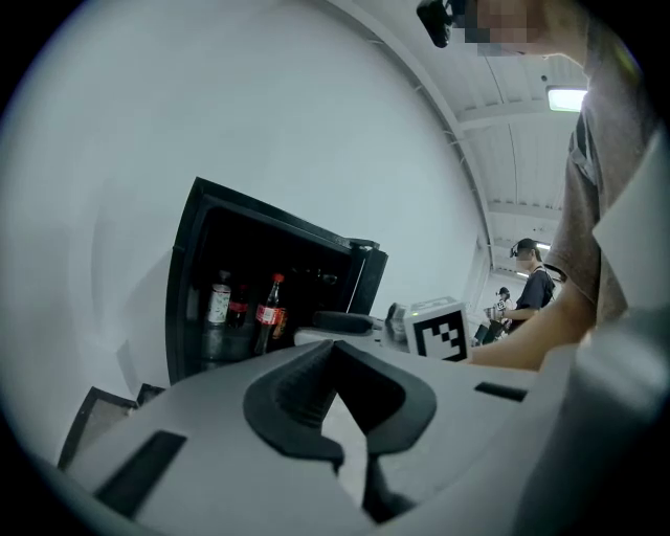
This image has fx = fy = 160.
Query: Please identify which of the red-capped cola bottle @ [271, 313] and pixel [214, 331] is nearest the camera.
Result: the red-capped cola bottle @ [271, 313]
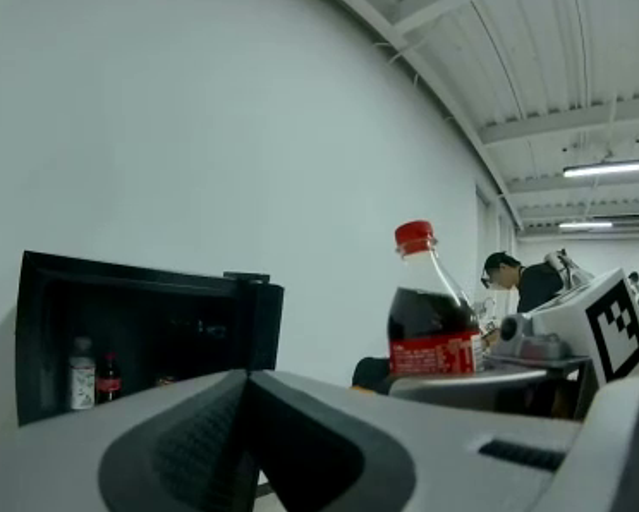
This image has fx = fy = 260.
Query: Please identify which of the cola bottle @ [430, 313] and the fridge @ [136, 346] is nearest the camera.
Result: the cola bottle
